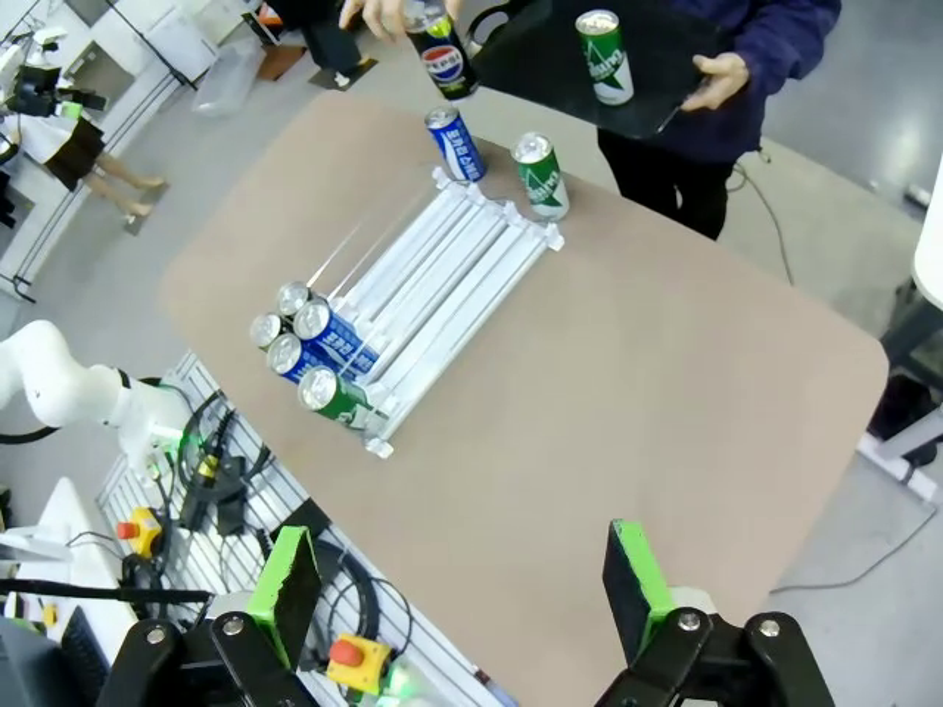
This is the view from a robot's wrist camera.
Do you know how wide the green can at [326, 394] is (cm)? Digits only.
4.8
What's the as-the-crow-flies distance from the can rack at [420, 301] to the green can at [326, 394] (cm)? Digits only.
22.6
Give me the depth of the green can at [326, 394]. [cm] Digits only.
58.4
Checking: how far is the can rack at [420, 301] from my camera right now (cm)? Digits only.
75.1
